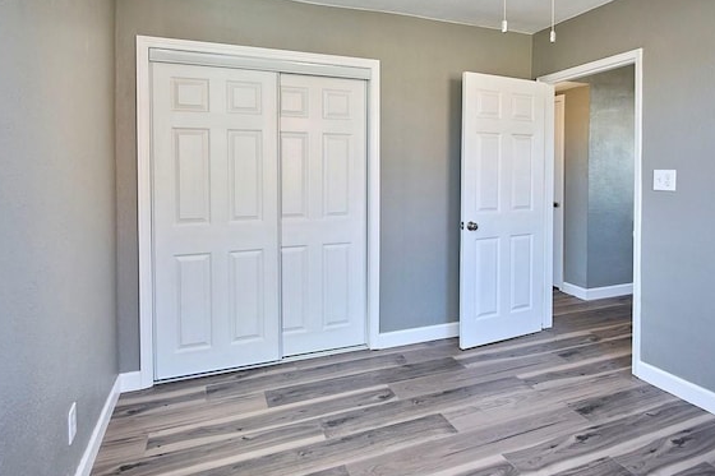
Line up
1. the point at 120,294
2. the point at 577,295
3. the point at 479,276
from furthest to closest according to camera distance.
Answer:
the point at 577,295 → the point at 479,276 → the point at 120,294

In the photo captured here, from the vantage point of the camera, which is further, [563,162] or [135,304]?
[563,162]

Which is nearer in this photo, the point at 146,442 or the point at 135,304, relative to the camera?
the point at 146,442

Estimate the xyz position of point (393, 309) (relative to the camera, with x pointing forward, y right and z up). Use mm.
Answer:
(3450, 272, -529)

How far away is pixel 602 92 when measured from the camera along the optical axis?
4.59m

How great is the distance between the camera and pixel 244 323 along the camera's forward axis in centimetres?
307

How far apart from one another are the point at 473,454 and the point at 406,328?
144 cm

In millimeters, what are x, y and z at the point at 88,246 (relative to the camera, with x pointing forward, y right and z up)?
(2073, -1164, -39)

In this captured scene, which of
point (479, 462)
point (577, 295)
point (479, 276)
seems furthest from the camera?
point (577, 295)

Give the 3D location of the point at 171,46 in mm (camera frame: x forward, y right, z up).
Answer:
(2742, -1071, 1107)

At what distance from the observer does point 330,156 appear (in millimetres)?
3205

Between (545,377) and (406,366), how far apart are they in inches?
34.6

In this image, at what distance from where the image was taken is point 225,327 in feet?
9.92

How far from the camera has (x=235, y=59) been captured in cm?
287

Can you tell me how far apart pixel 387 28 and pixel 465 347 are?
2.34m

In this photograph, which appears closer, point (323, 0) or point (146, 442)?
point (146, 442)

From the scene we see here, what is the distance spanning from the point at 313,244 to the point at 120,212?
118cm

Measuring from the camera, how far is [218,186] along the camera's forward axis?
2.91 m

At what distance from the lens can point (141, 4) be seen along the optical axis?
270cm

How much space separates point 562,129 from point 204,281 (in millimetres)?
4008

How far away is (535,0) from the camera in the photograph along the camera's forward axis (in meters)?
3.03

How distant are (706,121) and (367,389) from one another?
238cm

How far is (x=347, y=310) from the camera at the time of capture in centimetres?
337
